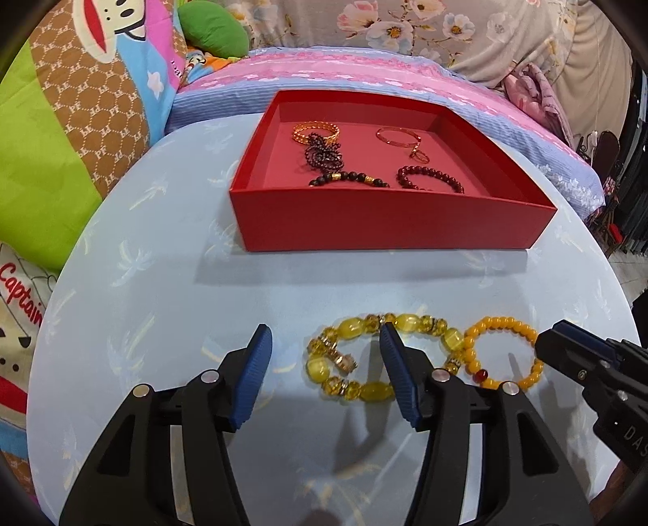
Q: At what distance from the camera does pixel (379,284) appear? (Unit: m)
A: about 0.146 meters
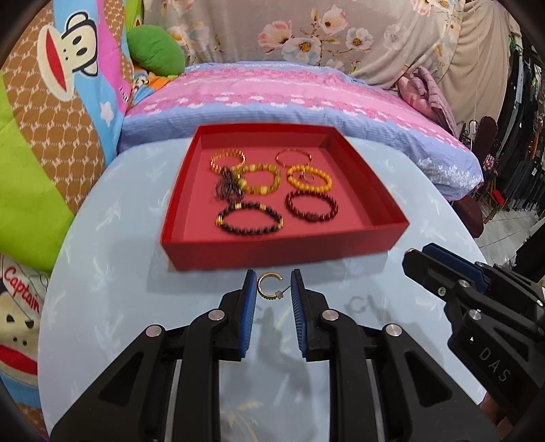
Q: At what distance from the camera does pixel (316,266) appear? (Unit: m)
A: about 0.206 meters
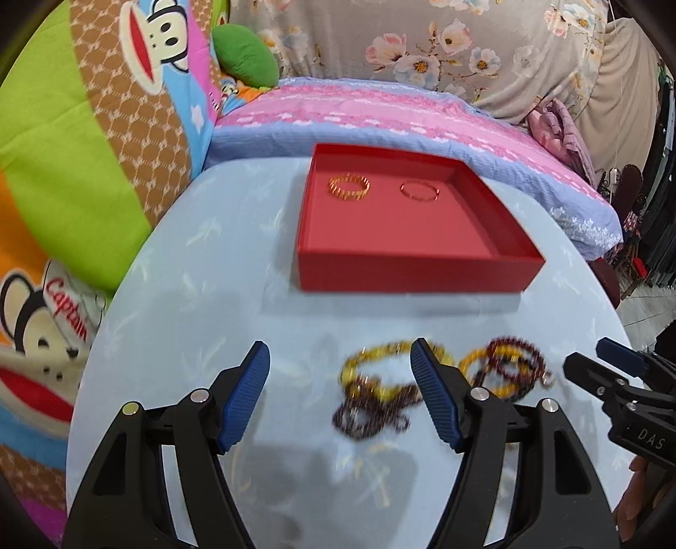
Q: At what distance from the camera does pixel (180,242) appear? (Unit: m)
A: about 0.256 meters
